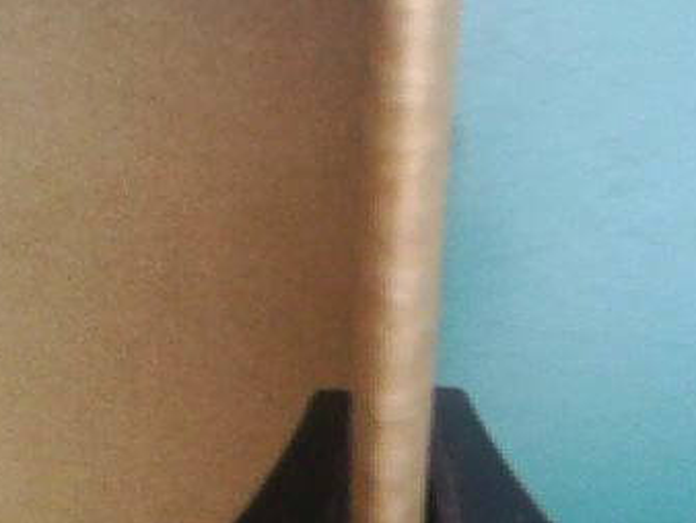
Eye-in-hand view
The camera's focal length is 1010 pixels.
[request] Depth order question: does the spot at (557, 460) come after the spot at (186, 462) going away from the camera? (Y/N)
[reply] Y
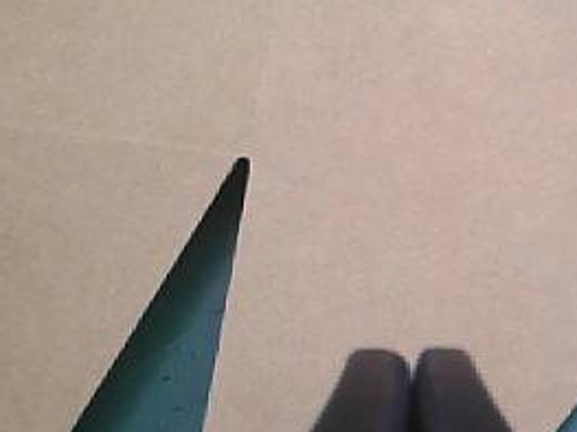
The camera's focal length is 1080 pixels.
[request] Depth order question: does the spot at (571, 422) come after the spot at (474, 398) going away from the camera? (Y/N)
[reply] Y
